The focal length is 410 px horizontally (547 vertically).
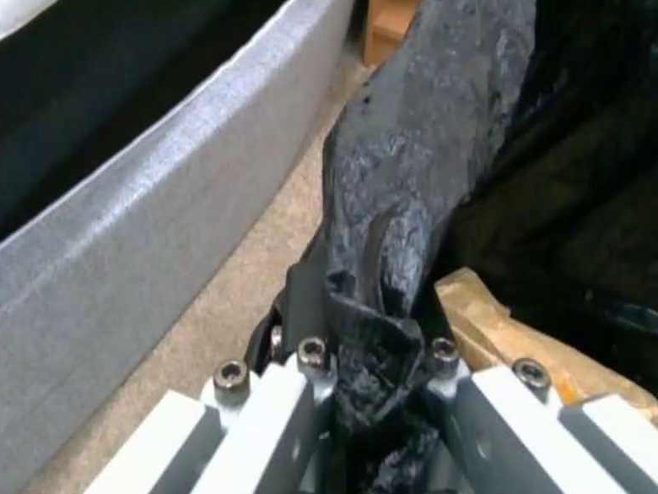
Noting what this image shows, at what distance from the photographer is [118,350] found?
16.81 inches

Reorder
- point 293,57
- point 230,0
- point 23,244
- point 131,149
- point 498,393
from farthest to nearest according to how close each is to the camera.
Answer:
1. point 293,57
2. point 230,0
3. point 131,149
4. point 23,244
5. point 498,393

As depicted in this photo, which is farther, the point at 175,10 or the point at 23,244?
the point at 175,10

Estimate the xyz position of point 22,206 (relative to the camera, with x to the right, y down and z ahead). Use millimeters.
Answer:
(-248, -25, 321)

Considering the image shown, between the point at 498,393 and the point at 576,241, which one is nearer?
the point at 498,393

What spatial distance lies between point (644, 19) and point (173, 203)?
15.00 inches

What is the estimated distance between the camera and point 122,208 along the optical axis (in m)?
0.364

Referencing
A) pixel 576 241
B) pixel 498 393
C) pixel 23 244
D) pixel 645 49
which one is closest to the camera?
pixel 498 393

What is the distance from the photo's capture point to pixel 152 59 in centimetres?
38.2

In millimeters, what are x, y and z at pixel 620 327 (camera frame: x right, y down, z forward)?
(146, 30, 209)

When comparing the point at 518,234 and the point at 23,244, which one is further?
the point at 23,244

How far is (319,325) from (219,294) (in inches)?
17.51

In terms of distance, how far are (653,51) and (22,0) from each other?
0.334 m

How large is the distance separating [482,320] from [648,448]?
0.155 metres

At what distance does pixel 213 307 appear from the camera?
51.6cm

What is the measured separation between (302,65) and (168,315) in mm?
303

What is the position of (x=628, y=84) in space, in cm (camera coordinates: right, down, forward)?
(11.3, -4.6, 16.0)

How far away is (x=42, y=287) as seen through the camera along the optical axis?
0.323 meters

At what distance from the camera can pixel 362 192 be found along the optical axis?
0.366ft

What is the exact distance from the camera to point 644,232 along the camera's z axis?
19.0 centimetres

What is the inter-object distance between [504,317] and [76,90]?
1.115ft

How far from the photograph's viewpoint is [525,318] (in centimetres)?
23.5

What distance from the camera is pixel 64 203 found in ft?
1.135
